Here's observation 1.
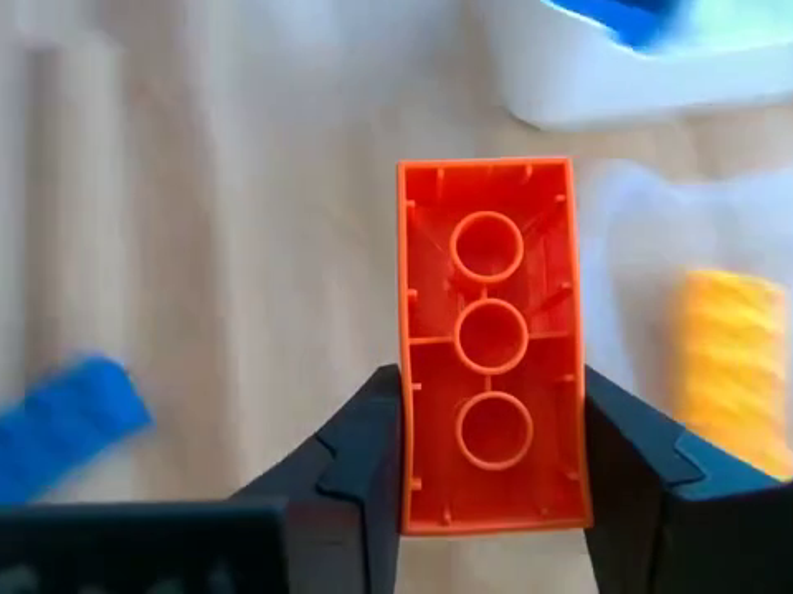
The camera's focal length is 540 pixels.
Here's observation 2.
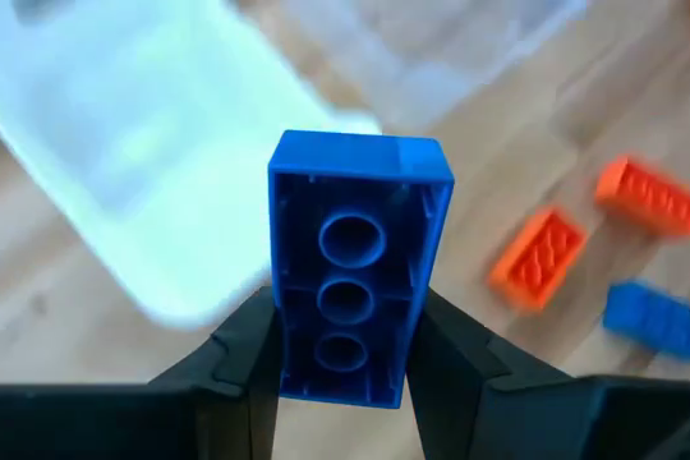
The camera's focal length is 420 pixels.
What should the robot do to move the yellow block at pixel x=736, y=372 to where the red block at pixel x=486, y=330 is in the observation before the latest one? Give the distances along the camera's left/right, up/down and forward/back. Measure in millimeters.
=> left 108 millimetres, up 22 millimetres and back 110 millimetres
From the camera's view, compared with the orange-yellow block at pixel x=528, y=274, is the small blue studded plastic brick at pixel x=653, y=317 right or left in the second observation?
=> right
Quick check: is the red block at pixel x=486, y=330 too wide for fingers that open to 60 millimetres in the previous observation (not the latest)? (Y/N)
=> N
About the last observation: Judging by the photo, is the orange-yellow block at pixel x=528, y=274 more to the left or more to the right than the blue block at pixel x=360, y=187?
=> right
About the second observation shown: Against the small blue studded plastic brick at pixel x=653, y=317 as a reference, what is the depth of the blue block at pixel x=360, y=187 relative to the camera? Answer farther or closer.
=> closer
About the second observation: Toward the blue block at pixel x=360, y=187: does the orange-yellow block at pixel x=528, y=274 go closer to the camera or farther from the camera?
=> closer
